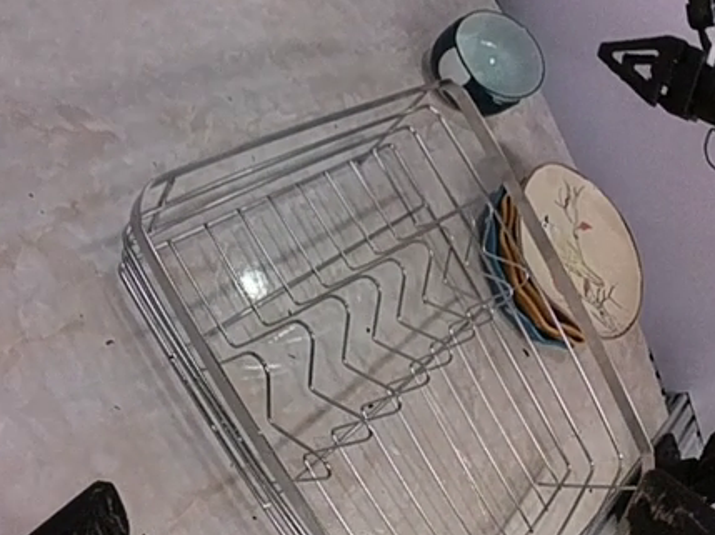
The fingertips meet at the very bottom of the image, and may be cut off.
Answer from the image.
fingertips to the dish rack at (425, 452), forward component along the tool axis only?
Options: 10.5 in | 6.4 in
10.5 in
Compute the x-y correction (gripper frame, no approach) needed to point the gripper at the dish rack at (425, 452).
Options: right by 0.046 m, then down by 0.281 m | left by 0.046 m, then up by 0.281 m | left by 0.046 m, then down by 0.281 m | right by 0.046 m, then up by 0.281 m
right by 0.046 m, then down by 0.281 m
